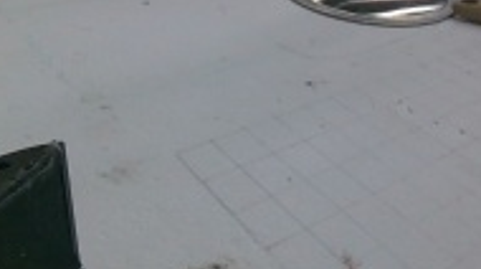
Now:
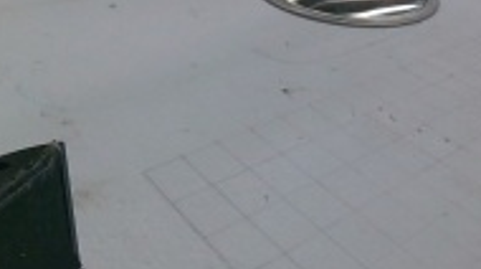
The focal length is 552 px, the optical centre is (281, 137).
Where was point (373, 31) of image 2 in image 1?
[394, 30]
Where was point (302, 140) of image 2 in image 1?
[324, 129]
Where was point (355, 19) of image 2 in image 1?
[378, 18]
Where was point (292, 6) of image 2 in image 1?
[317, 6]
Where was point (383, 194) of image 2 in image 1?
[400, 179]
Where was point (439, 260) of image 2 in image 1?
[450, 239]
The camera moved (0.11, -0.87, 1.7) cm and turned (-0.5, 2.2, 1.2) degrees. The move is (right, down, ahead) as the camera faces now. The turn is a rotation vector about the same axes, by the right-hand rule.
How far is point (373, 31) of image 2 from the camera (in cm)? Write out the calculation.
Same point in image 1: (394, 30)
Lens distortion: small
With the camera's turn undone = (394, 30) rotated by (0.5, -2.2, -1.2) degrees = (370, 24)
Disparity in y = 24 - 31 = -7 px, too small to triangulate
Depth: about 38.8 cm
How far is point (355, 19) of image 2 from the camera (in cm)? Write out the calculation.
Same point in image 1: (378, 18)
Lens distortion: small
With the camera's turn undone = (378, 18) rotated by (0.5, -2.2, -1.2) degrees = (354, 12)
Disparity in y = 12 - 19 = -7 px, too small to triangulate
Depth: about 39.4 cm
